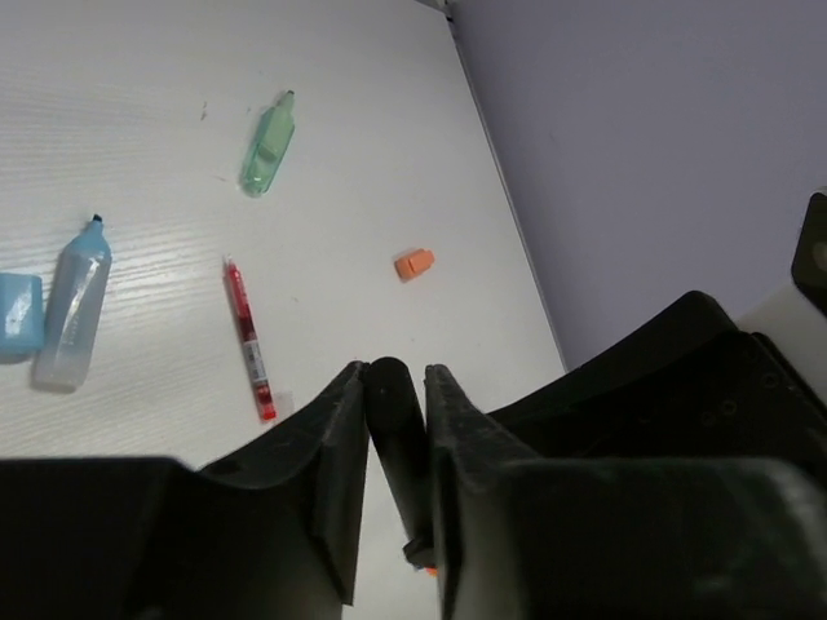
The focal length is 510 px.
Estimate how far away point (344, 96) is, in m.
0.511
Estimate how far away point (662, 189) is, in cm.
67.0
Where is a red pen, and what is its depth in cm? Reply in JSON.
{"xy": [260, 381], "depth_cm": 35.8}
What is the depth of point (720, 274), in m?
0.652
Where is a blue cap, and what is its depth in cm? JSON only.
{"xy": [21, 291], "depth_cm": 25.6}
